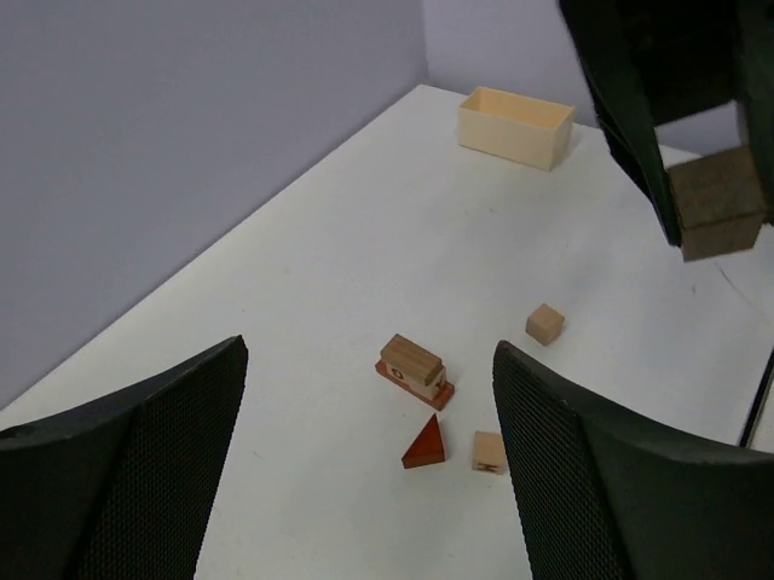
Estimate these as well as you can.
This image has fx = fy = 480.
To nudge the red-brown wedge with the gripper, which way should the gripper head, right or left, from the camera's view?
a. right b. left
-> a
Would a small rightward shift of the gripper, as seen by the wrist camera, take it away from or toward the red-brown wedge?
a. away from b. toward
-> b
